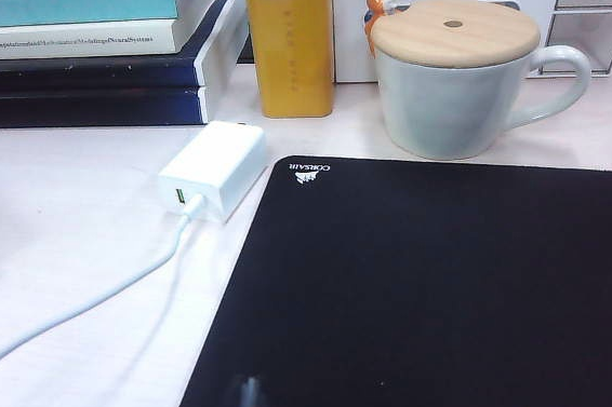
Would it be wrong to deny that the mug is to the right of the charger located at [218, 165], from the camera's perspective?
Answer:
Yes.
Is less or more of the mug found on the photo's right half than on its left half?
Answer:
More.
